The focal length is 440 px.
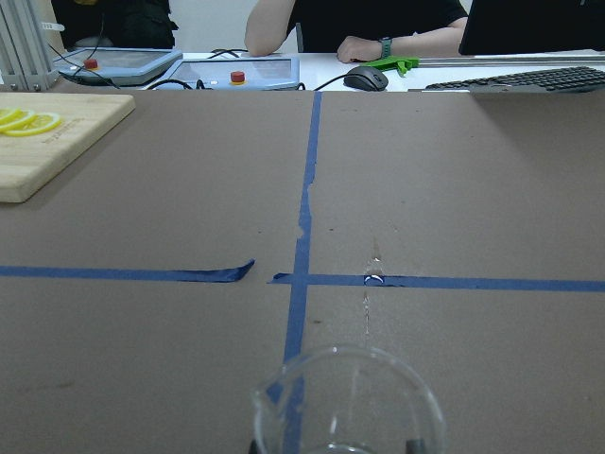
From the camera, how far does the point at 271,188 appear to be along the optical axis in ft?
1.266

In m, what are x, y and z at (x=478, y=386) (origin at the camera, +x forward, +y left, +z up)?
(0.218, -0.087, -0.080)

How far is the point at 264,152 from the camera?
1.476 ft

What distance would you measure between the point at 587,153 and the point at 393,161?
0.201m

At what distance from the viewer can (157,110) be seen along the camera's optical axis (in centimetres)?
55.5

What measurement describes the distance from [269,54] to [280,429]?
1.159 m

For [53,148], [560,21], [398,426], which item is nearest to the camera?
[398,426]

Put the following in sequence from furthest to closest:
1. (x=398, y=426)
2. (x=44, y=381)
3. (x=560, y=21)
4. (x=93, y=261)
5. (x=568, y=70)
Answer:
(x=568, y=70) > (x=560, y=21) > (x=93, y=261) > (x=44, y=381) > (x=398, y=426)

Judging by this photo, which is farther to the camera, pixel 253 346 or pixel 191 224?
pixel 191 224

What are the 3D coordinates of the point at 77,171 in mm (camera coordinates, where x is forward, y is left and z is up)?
(414, 214, 51)

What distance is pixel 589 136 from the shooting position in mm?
481

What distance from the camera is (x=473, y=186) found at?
0.388 meters

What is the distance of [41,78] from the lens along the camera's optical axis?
0.590 metres

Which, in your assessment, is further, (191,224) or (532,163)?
(532,163)

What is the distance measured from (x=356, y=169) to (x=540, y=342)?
0.226 metres

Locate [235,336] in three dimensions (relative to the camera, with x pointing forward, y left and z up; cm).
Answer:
(24.6, 3.8, -6.2)

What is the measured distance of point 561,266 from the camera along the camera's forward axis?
0.296 m

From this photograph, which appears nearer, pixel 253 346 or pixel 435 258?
pixel 253 346

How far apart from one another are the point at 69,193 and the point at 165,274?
0.156m

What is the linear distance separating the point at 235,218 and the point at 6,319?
0.535 ft

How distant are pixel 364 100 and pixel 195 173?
0.275 metres

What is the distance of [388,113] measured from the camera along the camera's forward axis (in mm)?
543

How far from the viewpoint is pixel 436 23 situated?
1177 millimetres
